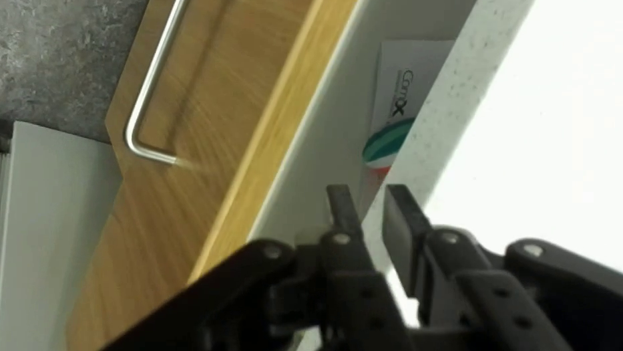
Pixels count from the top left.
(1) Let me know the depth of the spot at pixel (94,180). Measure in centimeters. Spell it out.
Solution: seventy-nine centimetres
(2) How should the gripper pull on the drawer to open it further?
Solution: Grip the metal bar handle around its middle and pull it straight out gently.
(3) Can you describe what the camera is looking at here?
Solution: The view looks down past black gripper fingers at an open wooden drawer with a metal bar handle. Inside the drawer are a white item with dark printing and something with green, white and red colouring, partly hidden by a bright white surface on the right. A patch of grey floor shows in the upper left corner.
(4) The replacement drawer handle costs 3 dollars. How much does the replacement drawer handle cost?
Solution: 3 dollars
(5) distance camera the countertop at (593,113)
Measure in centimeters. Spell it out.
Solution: twenty-three centimetres
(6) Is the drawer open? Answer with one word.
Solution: Yes
